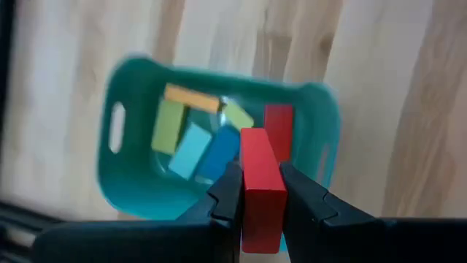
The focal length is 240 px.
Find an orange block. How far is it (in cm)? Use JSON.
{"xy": [198, 101], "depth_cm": 25.4}
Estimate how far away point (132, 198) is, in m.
0.246
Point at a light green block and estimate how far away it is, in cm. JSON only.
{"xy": [169, 120], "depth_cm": 27.2}
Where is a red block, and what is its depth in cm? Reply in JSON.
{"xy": [265, 187], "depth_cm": 8.1}
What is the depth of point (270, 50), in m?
0.267
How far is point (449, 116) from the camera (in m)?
0.244
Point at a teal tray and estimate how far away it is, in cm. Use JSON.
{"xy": [147, 193], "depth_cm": 26.3}
